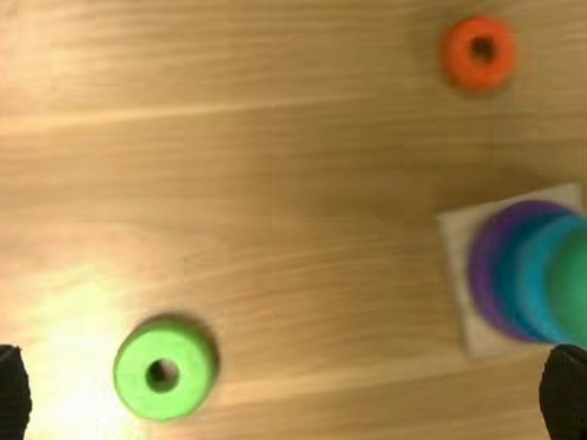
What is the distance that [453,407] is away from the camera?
1.070 ft

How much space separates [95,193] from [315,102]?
0.13m

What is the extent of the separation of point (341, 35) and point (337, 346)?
18.1 cm

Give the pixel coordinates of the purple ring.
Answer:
[486, 272]

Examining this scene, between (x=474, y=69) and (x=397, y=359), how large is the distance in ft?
0.56

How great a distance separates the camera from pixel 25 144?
0.29 meters

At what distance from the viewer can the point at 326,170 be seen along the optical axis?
313mm

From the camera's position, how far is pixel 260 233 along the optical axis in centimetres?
30.9

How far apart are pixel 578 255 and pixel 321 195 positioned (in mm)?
136

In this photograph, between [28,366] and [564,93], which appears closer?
[28,366]

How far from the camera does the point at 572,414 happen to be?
0.08 meters

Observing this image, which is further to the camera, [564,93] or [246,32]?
[564,93]

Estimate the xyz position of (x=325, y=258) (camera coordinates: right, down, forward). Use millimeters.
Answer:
(18, 22, 314)

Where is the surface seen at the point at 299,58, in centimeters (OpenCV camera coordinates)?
(0.3, -9.4, 30.9)

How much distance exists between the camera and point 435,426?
0.33 meters

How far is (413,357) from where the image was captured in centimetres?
32.2

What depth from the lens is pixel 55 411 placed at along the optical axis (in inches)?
11.66

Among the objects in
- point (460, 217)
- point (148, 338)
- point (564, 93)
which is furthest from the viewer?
point (564, 93)
